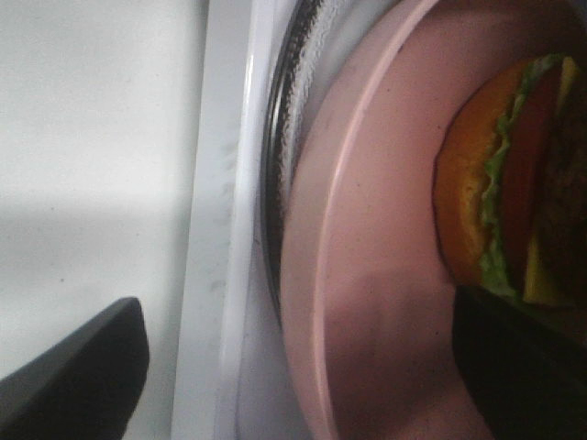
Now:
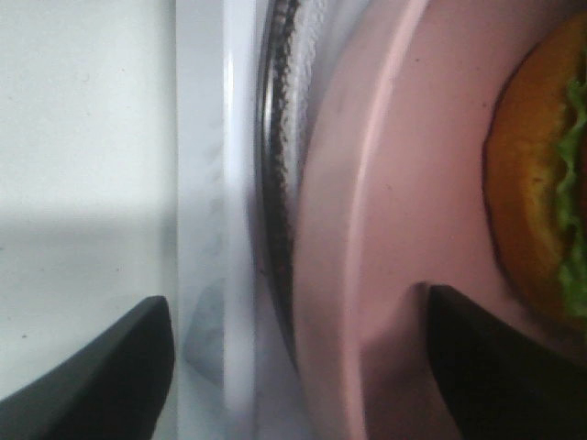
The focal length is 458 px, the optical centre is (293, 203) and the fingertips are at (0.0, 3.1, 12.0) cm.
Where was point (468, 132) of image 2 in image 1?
[422, 150]
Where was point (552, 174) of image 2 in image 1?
[480, 185]
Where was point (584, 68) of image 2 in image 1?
[512, 106]
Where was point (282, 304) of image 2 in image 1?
[271, 264]
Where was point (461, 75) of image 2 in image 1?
[422, 103]
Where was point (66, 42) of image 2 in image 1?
[116, 49]
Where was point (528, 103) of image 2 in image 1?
[470, 130]
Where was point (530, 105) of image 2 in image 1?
[471, 133]
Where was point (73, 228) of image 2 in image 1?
[107, 205]
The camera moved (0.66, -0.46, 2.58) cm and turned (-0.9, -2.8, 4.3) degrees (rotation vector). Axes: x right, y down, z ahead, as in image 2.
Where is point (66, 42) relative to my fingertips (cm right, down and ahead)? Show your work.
Match in image 1: (116, 49)
Lens distortion: small
Without the rotation = (116, 49) rotated by (0.9, 2.8, -4.3) degrees = (129, 57)
Shift in x = 129 - 66 = 63 px
Pixels from centre = 129 - 293 = -164 px
Depth = (focal length · move right - pixels from centre · move ahead) / shift = (458 · 0.66 - (-164) · 2.58) / 63 = (302.28 - (-423.12)) / 63 = 725.4 / 63 = 11.5 cm
Right of the camera = (x - centre x) · depth / focal length = (66 - 293) · 11.5 / 458 = -5.7 cm
Down from the camera = (y - centre y) · depth / focal length = (42 - 203) · 11.5 / 458 = -4.0 cm
Offset = (right, down, depth) - fingertips = (-5.7, -4.0, 11.5) - (0.0, 3.1, 12.0) = (-5.7, -7.1, -0.5) cm
Is that point where the fingertips would close? no
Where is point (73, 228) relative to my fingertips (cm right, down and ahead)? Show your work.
Match in image 1: (107, 205)
Lens distortion: small
Without the rotation = (107, 205) rotated by (0.9, 2.8, -4.3) degrees = (133, 211)
Shift in x = 133 - 73 = 60 px
Pixels from centre = 133 - 293 = -160 px
Depth = (focal length · move right - pixels from centre · move ahead) / shift = (458 · 0.66 - (-160) · 2.58) / 60 = (302.28 - (-412.8)) / 60 = 715.08 / 60 = 11.9 cm
Right of the camera = (x - centre x) · depth / focal length = (73 - 293) · 11.9 / 458 = -5.7 cm
Down from the camera = (y - centre y) · depth / focal length = (228 - 203) · 11.9 / 458 = 0.6 cm
Offset = (right, down, depth) - fingertips = (-5.7, 0.6, 11.9) - (0.0, 3.1, 12.0) = (-5.7, -2.5, -0.1) cm
Is that point where the fingertips would close? no
